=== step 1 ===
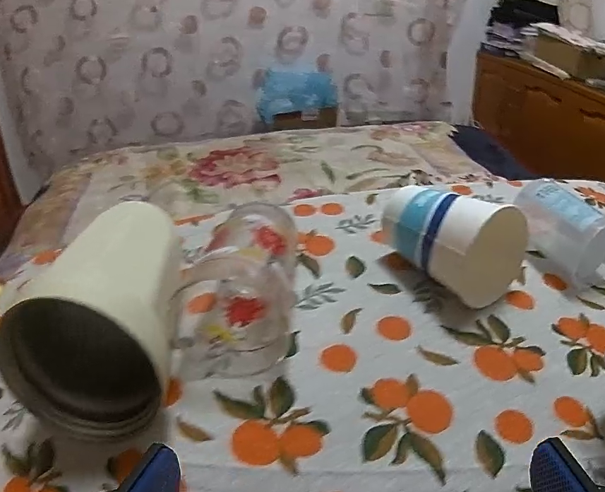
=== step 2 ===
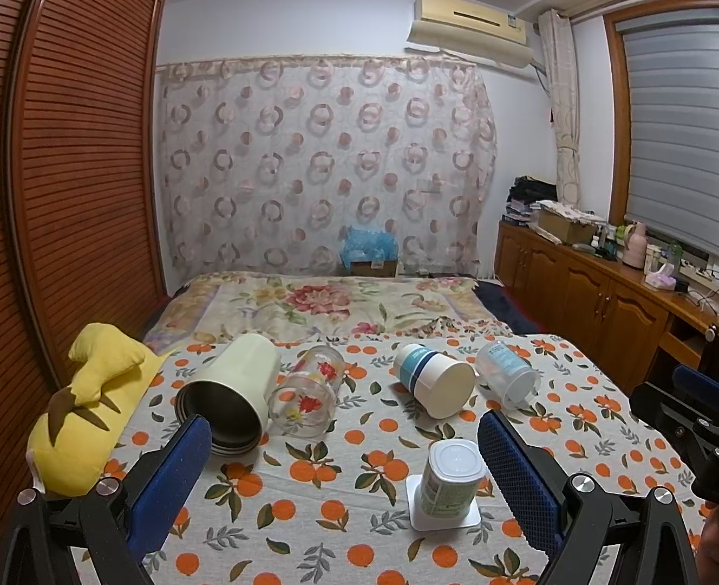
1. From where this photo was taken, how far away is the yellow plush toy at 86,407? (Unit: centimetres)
roughly 39.8 cm
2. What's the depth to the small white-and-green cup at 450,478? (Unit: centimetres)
roughly 21.0 cm
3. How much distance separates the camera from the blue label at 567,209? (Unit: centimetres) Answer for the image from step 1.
roughly 27.7 cm
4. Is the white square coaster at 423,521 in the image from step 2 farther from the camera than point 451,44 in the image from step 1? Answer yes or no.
no
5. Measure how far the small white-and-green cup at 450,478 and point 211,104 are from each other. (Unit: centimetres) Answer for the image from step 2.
roughly 236.7 cm
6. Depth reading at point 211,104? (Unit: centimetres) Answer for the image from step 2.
roughly 180.9 cm
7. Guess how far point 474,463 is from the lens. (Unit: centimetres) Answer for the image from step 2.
roughly 22.4 cm
